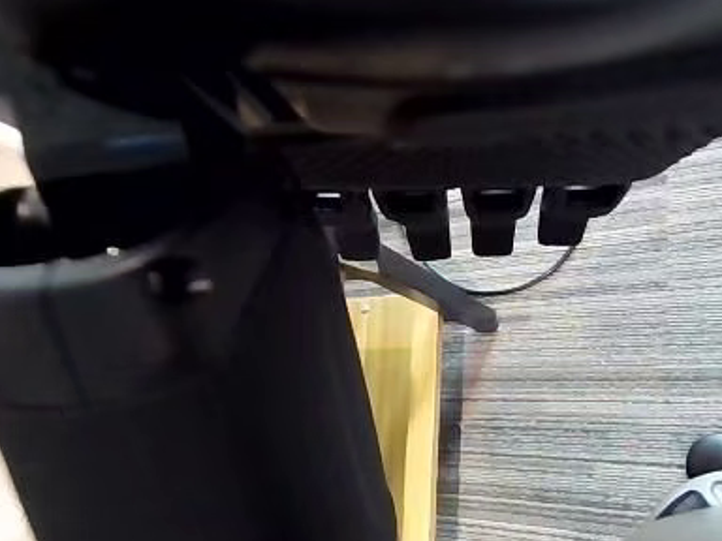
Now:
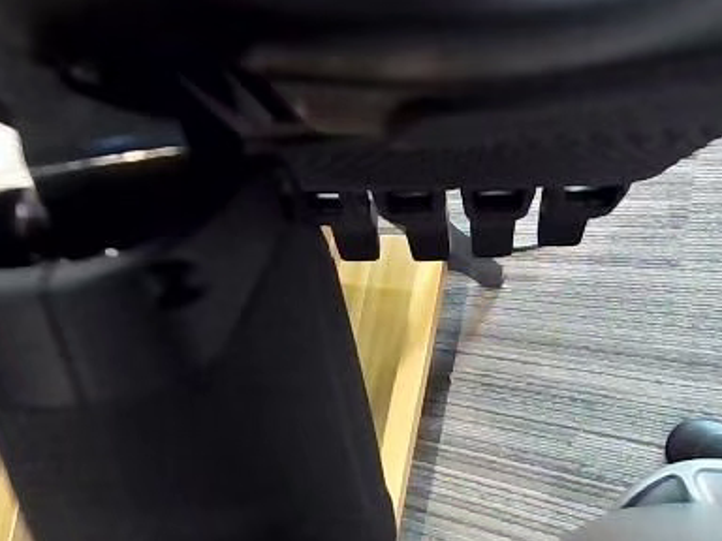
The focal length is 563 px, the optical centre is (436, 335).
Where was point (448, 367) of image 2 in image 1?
[457, 415]
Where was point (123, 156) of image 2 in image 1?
moved
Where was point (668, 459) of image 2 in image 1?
[689, 477]
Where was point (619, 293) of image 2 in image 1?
[614, 320]
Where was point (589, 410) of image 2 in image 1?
[603, 439]
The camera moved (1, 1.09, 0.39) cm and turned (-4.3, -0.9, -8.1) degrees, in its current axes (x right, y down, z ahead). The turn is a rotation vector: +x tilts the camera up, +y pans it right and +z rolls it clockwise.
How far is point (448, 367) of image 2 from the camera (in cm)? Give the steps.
In image 1: (457, 415)
Lens distortion: small
With the camera's turn undone = (457, 415) rotated by (4.3, 0.9, 8.1) degrees = (457, 375)
Shift in x = 457 - 448 = 9 px, too small to triangulate
Estimated depth ≈ 64.9 cm
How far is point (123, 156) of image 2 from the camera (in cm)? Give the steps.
In image 1: it moved, so can't triangulate
Estimated depth ≈ 5.2 cm
